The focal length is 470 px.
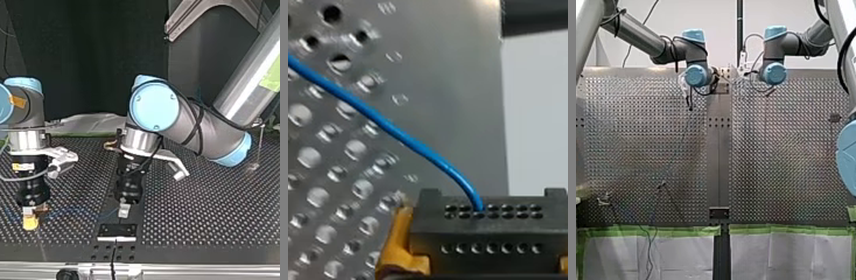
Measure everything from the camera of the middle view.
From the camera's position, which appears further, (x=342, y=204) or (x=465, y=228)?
(x=342, y=204)

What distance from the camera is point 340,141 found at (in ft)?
0.723

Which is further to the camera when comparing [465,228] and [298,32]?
[298,32]

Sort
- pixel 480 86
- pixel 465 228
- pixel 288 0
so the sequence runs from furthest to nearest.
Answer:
1. pixel 480 86
2. pixel 288 0
3. pixel 465 228

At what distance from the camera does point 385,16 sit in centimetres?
20.7

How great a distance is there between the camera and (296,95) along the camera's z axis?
8.31 inches

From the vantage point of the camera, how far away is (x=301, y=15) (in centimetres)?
20.2

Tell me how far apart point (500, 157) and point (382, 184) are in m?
0.060

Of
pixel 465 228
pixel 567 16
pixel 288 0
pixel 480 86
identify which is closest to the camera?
pixel 465 228

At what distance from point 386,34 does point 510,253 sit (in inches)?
4.96

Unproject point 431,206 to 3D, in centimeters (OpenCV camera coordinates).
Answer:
(0.1, 1.7, 12.5)

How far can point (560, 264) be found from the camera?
0.111 m

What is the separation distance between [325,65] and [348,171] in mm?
49

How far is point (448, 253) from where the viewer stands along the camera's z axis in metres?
0.115

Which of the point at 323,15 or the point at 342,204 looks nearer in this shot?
the point at 323,15

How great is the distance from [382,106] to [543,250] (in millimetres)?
124

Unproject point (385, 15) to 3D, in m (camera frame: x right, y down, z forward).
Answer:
(-0.018, -0.053, 0.207)

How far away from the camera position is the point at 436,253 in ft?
0.379

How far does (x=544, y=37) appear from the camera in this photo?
12.22 inches

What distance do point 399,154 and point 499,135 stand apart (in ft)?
0.162

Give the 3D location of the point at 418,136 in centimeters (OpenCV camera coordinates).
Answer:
(-0.4, -0.1, 22.6)

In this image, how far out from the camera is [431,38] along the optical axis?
0.213m
